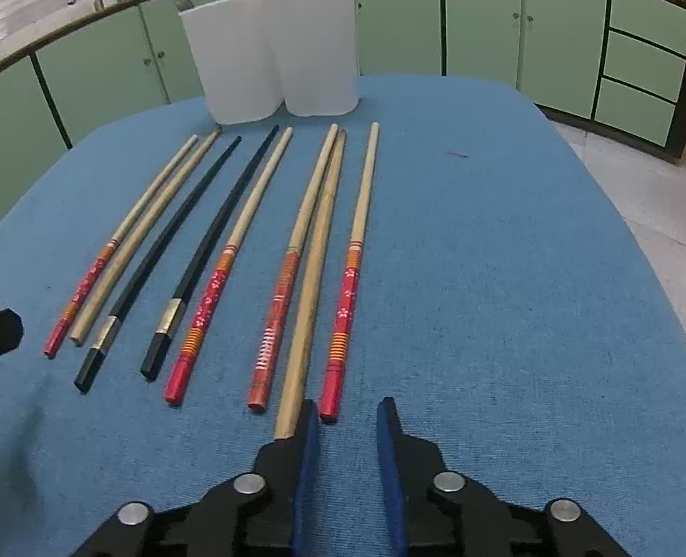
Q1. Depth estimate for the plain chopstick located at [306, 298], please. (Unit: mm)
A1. Roughly 166 millimetres from the viewpoint.

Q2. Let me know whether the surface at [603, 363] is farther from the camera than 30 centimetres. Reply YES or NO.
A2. NO.

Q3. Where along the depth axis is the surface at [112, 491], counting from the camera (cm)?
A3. Its depth is about 11.1 centimetres.

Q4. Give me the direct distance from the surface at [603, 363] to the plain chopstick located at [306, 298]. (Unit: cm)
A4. Approximately 13.0 centimetres.

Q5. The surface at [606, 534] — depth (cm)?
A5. It's 4.9 centimetres away.

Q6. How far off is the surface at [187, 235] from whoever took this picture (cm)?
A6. 21.9 centimetres, roughly.

